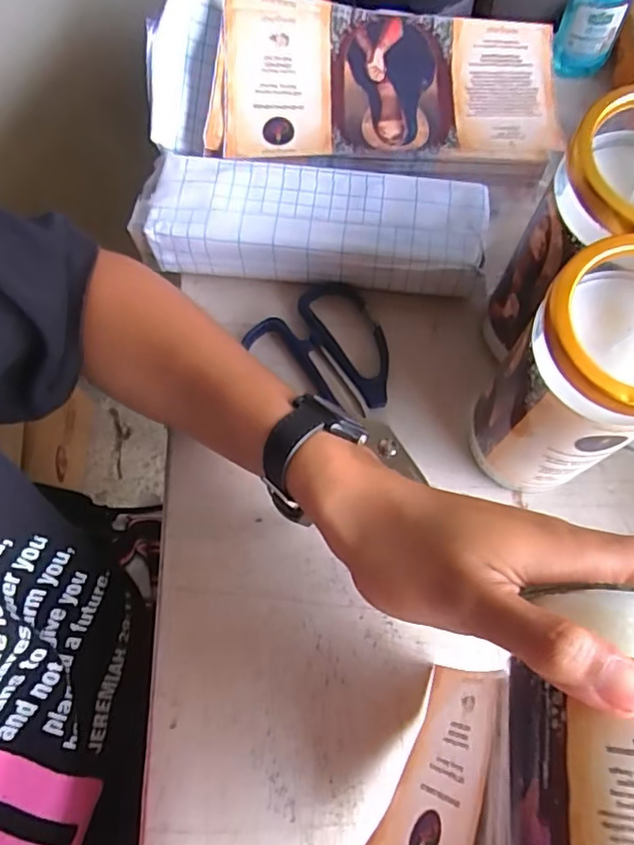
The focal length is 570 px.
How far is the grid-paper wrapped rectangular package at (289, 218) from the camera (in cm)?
35.3
